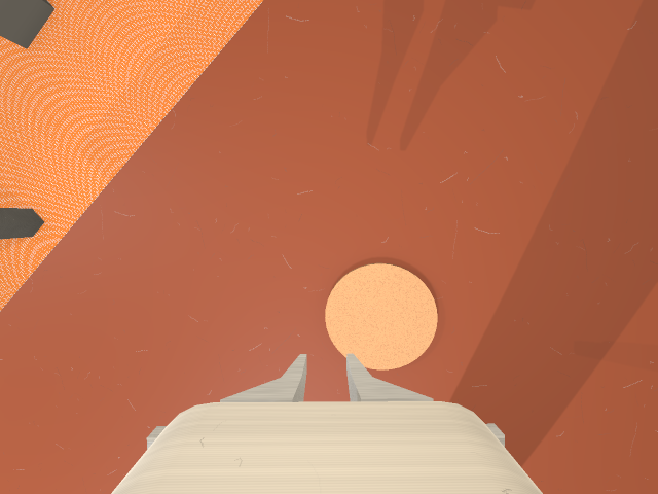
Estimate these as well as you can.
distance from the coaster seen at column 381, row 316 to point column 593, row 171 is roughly 20.3cm
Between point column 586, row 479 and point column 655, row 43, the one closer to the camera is point column 655, row 43.
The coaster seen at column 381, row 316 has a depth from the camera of 23.5cm.
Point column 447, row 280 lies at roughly 22.9cm from the camera.
